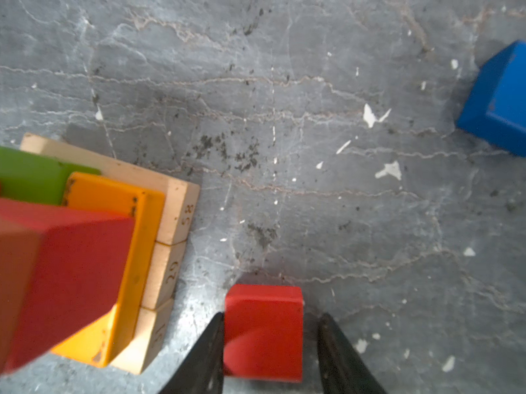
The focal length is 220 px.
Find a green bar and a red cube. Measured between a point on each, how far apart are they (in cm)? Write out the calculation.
Green bar: pixel (33, 177), depth ≈ 7.5 cm
Red cube: pixel (263, 309), depth ≈ 8.3 cm
Difference in the image plane ≈ 9.0 cm
Depth difference = 8.3 - 7.5 = 0.8 cm
Distance = √(difference in the image plane² + depth difference²) = √(9.0² + 0.8²) = 9.0 cm
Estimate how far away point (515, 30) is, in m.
0.10
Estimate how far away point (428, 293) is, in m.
0.10
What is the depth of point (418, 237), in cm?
9.6
